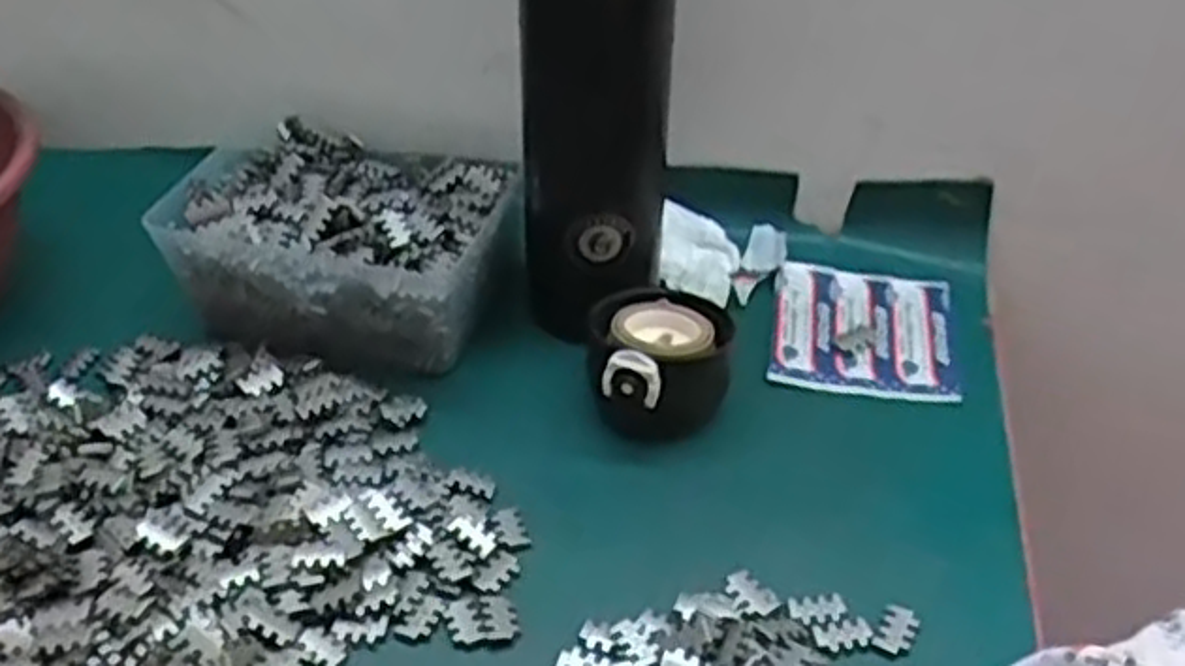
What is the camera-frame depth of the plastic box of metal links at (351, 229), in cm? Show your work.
Edges: (142, 215), (486, 287)
Physical size parallel to the image plane ≈ 17.2 cm
Size in the image = √((486 - 142)² + (287 - 215)²) = 351 px
Focal length ≈ 1140 px
Depth = focal length × physical size / size in the image = 1140 × 17.2 / 351 = 55.9 cm
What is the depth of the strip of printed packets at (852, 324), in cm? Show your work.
Edges: (774, 323), (951, 343)
Physical size parallel to the image plane ≈ 8.4 cm
Size in the image = √((951 - 774)² + (343 - 323)²) = 178 px
Depth = focal length × physical size / size in the image = 1140 × 8.4 / 178 = 53.8 cm
